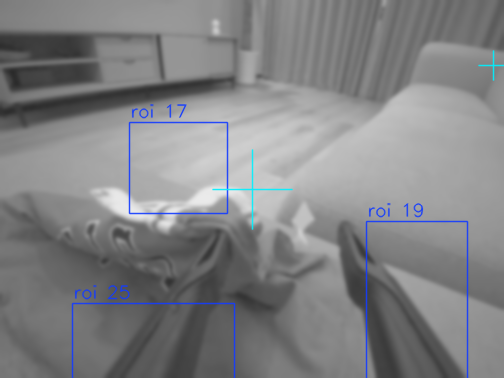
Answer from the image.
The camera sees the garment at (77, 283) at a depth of twenty centimetres.
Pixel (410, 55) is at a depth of two hundred seventy-six centimetres.
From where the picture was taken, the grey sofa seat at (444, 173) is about forty-seven centimetres away.
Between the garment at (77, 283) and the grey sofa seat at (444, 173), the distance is fifty-eight centimetres.
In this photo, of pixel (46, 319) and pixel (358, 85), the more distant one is pixel (358, 85).
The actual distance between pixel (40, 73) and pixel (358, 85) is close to three hundred three centimetres.
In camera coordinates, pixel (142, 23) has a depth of two hundred thirty-one centimetres.
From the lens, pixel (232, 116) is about two hundred five centimetres away.
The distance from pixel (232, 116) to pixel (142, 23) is one hundred thirteen centimetres.
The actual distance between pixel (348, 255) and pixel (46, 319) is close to twenty centimetres.
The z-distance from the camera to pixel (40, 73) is one hundred seventy-eight centimetres.
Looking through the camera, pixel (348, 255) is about nine centimetres away.
